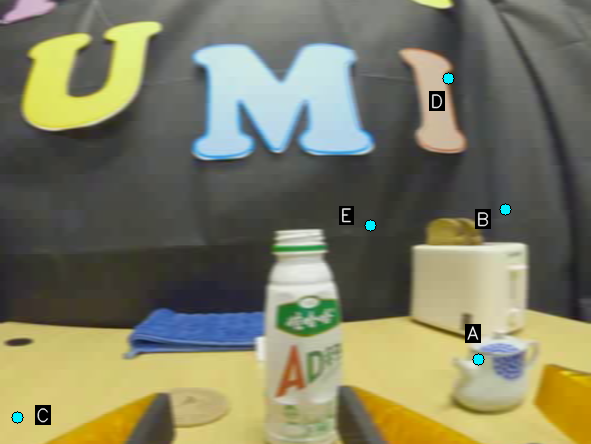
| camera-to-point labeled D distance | 32.0 inches |
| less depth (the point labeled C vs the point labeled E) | the point labeled C |
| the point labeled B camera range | 31.6 inches |
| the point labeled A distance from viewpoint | 11.7 inches |
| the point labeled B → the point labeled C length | 41.4 inches |
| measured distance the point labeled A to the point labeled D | 31.8 inches |
